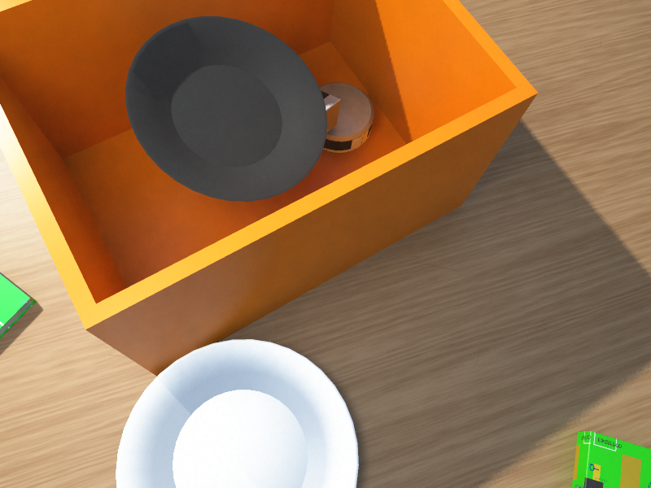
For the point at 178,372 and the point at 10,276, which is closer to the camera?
the point at 178,372

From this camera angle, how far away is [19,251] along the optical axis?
614 mm

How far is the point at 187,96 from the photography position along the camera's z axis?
0.51 metres

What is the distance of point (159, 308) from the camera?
0.41 m

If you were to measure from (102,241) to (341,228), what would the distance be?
289 millimetres

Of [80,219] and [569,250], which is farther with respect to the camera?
[569,250]

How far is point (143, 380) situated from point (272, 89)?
32.5cm

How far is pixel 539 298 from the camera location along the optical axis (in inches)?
24.94

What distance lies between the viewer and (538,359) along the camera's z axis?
607 mm

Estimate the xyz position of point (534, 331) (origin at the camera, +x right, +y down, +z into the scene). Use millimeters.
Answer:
(234, 98, 619)

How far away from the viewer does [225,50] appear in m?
0.54

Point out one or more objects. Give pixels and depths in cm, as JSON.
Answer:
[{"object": "plate", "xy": [226, 108], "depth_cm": 52.6}]

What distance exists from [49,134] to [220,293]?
31.2 cm

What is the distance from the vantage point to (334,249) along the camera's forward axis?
1.745ft

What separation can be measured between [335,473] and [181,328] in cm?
21.0

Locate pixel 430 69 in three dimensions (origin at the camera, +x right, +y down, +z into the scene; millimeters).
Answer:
(108, -179, 567)

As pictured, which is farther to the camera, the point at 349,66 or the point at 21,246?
the point at 349,66

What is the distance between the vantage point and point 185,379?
0.56 metres
